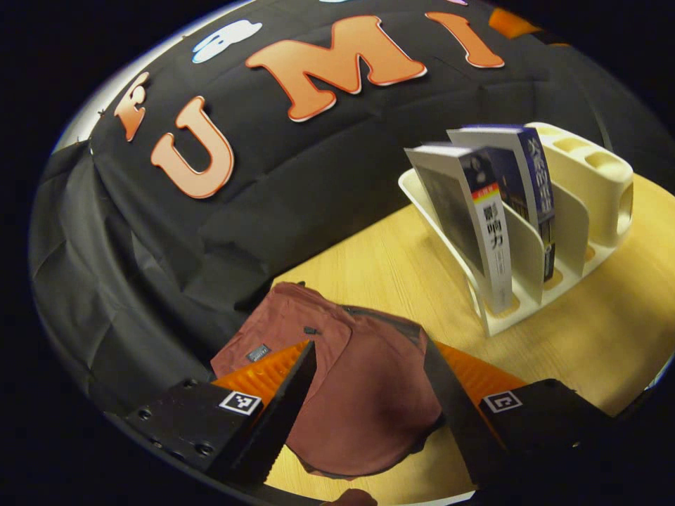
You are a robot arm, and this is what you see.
**How far off is the black cloth wall located at 195,253 from whoever took this picture in m?**
0.705 metres

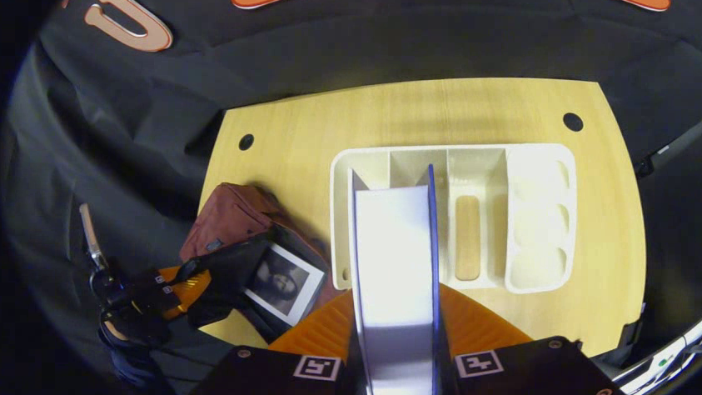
**How far off is the book located at 395,277 from whoever took this picture in m?**
0.113 metres

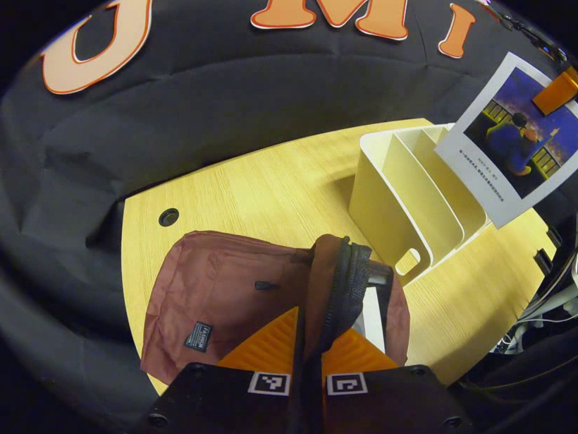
**How far off is the maroon fabric schoolbag located at 218,296 from whoever took this picture in m?**
0.285 metres

